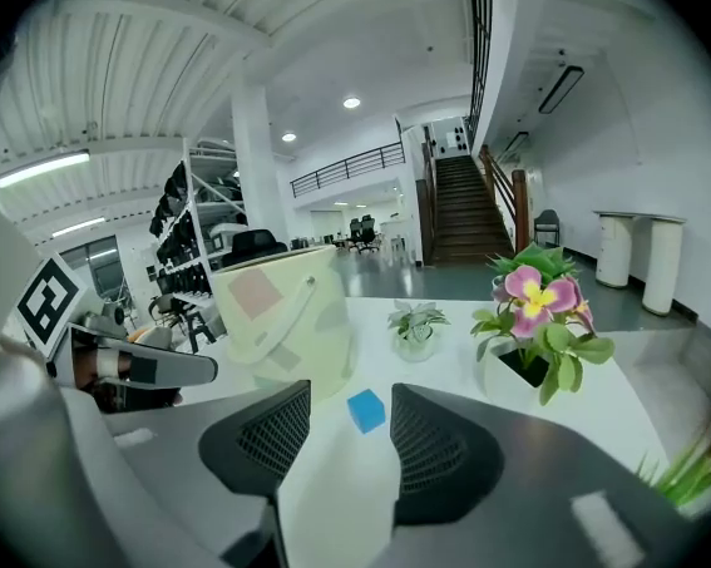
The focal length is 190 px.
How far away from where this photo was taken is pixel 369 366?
269 mm

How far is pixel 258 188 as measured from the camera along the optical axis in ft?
4.43

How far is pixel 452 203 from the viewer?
10.718ft

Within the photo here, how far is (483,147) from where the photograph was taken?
116.54 inches

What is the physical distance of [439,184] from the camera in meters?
3.74

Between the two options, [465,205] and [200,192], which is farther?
[465,205]

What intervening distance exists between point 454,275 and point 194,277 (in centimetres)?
272.1

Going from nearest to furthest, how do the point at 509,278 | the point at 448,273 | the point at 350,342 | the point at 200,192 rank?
1. the point at 509,278
2. the point at 350,342
3. the point at 200,192
4. the point at 448,273

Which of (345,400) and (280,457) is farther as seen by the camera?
(345,400)

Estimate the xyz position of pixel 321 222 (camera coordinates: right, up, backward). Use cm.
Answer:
(-108.0, 197.8, -589.3)

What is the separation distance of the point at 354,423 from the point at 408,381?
0.09 meters

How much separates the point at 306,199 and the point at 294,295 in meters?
6.72

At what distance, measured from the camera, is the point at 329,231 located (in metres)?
5.83

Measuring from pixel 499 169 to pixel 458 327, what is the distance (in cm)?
371.8

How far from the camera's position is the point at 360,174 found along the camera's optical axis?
5310 mm

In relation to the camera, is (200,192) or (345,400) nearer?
(345,400)

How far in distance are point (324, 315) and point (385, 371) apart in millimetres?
127

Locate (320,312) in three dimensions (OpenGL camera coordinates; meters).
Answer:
(-0.039, -0.032, -0.205)

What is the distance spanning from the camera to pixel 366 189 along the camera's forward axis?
5.40m

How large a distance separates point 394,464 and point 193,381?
7.68 inches

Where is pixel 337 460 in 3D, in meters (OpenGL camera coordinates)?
(-0.016, -0.170, -0.141)

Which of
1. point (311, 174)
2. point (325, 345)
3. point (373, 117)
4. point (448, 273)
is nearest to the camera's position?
point (325, 345)

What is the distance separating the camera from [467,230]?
2.79 metres
